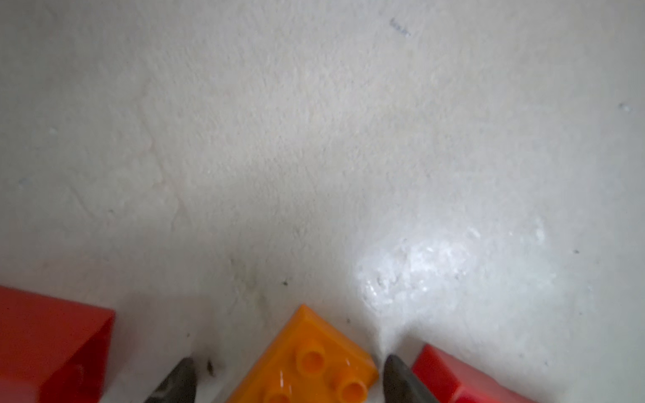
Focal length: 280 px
The point at x=187, y=106 and the point at x=381, y=338: which of them is farther from the lens? Answer: Depth comparison of the point at x=187, y=106 and the point at x=381, y=338: the farther is the point at x=381, y=338.
how far away is the point at x=550, y=287 from the camera in this shot Answer: In this image, the depth of the point at x=550, y=287 is roughly 11.1 cm.
what depth is the point at x=498, y=158 at Answer: The distance from the camera to the point at x=498, y=158 is 10.0 cm.
